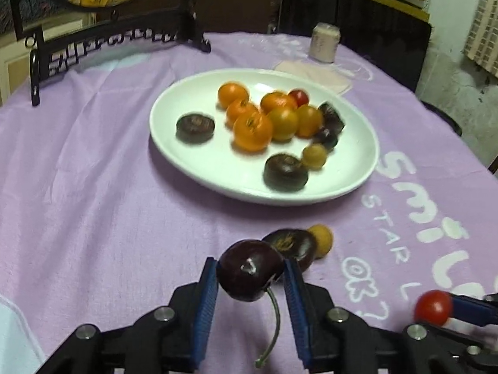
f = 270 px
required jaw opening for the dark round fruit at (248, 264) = 2.8 cm
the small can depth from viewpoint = 49.9 cm
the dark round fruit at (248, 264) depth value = 10.8 cm
